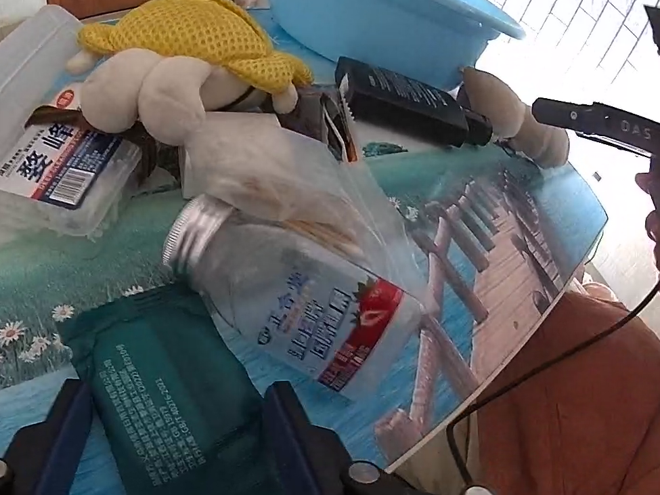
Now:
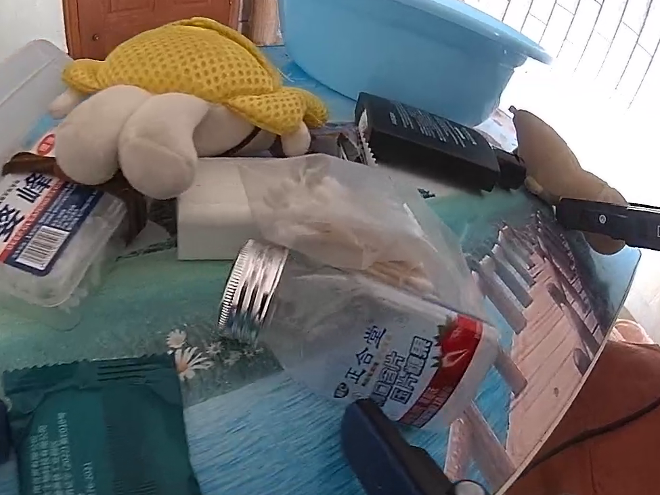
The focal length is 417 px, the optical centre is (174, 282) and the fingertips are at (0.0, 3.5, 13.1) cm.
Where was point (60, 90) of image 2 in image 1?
[74, 51]
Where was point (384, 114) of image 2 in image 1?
[363, 77]
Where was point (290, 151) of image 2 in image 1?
[279, 107]
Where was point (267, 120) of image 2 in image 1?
[261, 80]
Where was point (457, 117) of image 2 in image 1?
[430, 80]
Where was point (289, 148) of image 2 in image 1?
[278, 105]
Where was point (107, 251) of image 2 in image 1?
[125, 190]
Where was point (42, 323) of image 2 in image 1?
[68, 254]
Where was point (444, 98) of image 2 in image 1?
[419, 63]
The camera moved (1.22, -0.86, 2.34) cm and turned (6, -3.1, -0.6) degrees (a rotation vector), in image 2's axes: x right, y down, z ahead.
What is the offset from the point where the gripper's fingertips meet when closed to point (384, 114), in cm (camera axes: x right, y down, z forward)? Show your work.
In image 1: (363, 77)
Lens distortion: too large to triangulate
Estimated depth ~ 19.8 cm
Right of the camera ~ 11.7 cm
Down from the camera ~ -9.4 cm
Offset = (right, down, depth) - fingertips = (11.7, -9.4, 19.8) - (0.0, 3.5, 13.1) = (11.7, -12.9, 6.7) cm
Between the fingers? no
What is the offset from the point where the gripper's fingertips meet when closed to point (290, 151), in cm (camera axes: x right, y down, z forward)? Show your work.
In image 1: (279, 107)
Lens distortion: too large to triangulate
Estimated depth ~ 15.3 cm
Right of the camera ~ 4.5 cm
Down from the camera ~ -5.1 cm
Offset = (right, down, depth) - fingertips = (4.5, -5.1, 15.3) - (0.0, 3.5, 13.1) = (4.5, -8.6, 2.2) cm
Between the fingers? no
